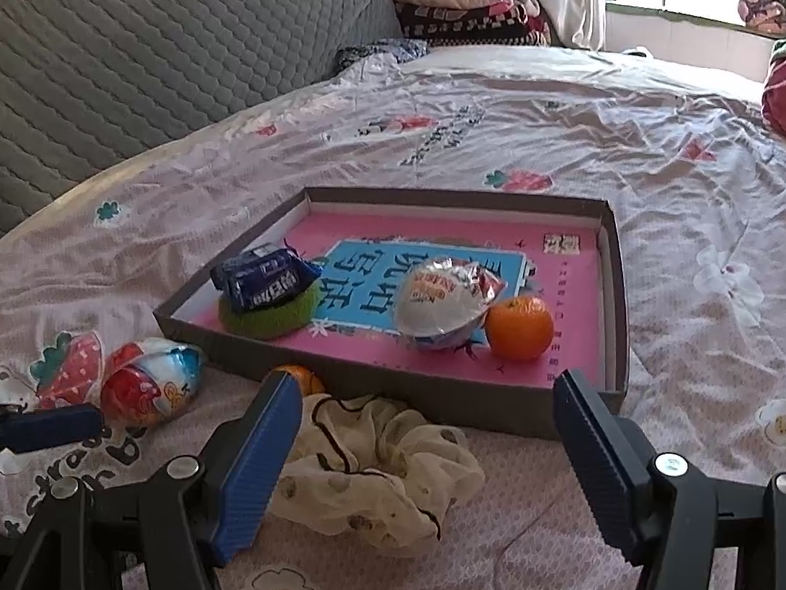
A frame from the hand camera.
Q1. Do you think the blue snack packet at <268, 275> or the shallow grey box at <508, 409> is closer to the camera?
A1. The shallow grey box

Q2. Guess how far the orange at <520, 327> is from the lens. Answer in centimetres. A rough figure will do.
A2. Approx. 24 cm

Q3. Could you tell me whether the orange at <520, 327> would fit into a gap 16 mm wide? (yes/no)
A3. No

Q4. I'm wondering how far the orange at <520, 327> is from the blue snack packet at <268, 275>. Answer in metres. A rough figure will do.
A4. Approx. 0.16 m

